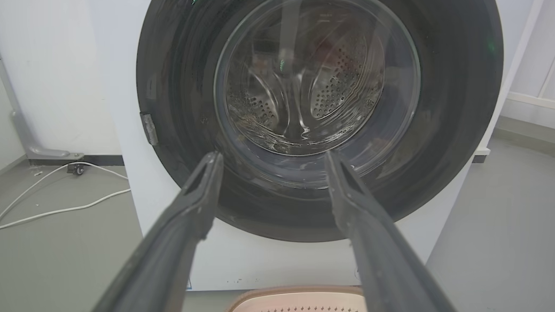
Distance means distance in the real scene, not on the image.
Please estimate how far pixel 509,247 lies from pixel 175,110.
1.02 m.

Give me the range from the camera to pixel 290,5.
0.34 m.

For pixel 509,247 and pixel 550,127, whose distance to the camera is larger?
Pixel 550,127.

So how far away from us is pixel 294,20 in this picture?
0.36 m.

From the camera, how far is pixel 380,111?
0.45 m.

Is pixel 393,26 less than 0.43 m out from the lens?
Yes.

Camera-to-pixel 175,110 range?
0.37 m.

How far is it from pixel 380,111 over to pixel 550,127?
1.72 m.

